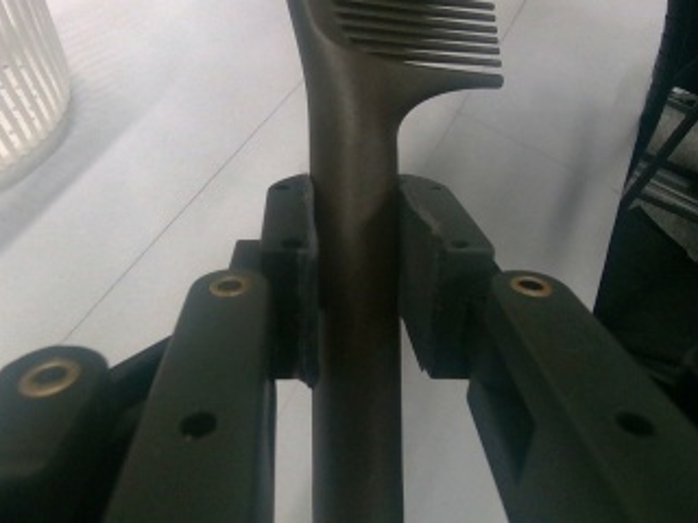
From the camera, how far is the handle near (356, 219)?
0.094 m.

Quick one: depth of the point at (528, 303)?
0.075 m.

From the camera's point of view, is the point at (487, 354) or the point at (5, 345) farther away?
The point at (5, 345).

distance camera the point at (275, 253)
0.080 m.

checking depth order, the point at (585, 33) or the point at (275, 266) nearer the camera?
The point at (275, 266).

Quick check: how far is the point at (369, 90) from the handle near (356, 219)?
0.025 m.

